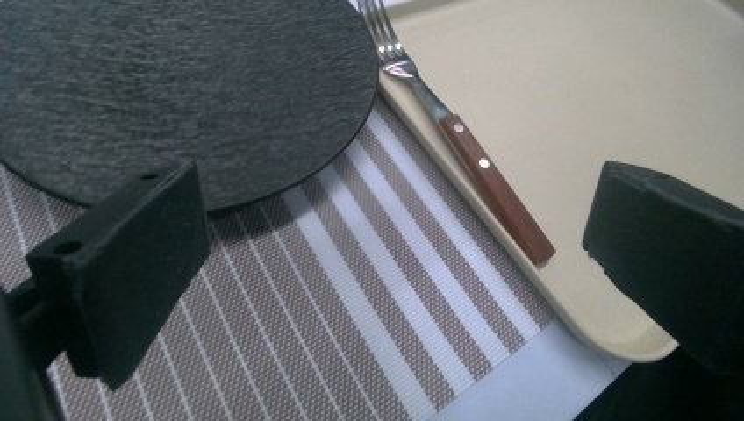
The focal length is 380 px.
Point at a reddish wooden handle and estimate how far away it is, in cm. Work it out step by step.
Location: (502, 200)
Opposite edges: (443, 118), (545, 260)
Span in the image = sqrt((545 - 443)^2 + (260 - 118)^2) = 175 px
Actual span ≈ 9.8 cm
Depth = focal length * actual span / span in the image = 380 * 9.8 / 175 = 21.3 cm
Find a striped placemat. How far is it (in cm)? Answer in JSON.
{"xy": [360, 302], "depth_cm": 18.1}
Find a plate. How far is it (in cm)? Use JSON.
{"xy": [228, 85], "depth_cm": 21.9}
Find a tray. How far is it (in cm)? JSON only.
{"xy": [586, 83], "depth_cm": 27.8}
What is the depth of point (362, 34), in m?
0.239
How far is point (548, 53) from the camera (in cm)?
28.6
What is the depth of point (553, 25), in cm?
30.4
